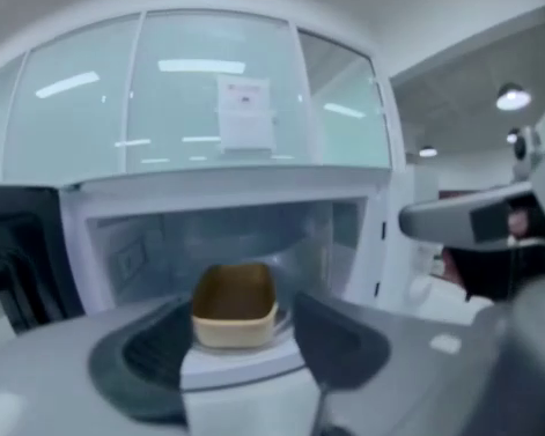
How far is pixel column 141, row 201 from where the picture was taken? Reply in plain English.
Maybe 10.9 cm.

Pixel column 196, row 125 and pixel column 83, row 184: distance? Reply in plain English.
That's roughly 88.1 cm.

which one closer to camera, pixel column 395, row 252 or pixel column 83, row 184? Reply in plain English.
Pixel column 83, row 184 is closer to the camera.

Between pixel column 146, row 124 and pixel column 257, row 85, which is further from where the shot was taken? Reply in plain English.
pixel column 257, row 85

